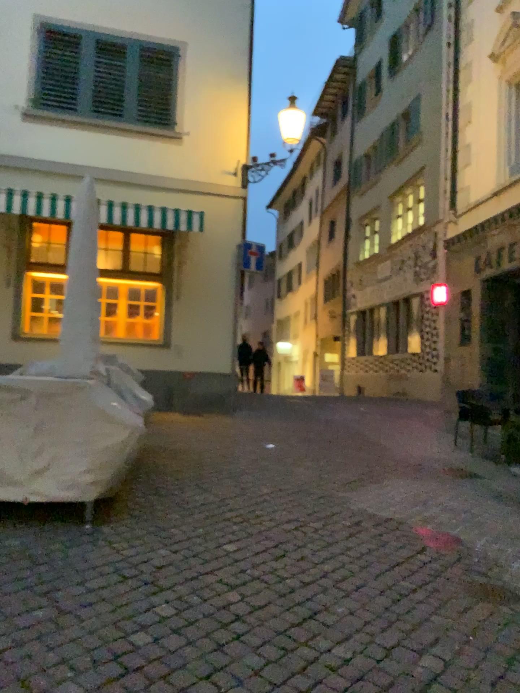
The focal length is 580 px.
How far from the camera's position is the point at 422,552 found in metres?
3.84

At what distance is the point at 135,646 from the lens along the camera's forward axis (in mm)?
2439

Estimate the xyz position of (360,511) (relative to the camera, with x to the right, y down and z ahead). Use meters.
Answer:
(0.80, 1.37, 4.61)

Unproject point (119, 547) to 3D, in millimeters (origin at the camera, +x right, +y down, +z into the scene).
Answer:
(-838, 1247, 3486)

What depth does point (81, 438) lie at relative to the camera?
12.6ft

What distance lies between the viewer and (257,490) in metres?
4.98

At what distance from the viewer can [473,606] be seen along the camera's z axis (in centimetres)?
310

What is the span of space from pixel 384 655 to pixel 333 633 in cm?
25

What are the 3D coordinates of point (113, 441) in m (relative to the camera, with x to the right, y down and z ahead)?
(-0.96, 0.68, 3.86)

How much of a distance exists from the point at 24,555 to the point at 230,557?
1.16 meters

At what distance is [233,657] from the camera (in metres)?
2.42

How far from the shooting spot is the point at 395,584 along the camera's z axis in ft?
10.8

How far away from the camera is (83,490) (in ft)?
12.5

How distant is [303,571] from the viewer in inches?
132
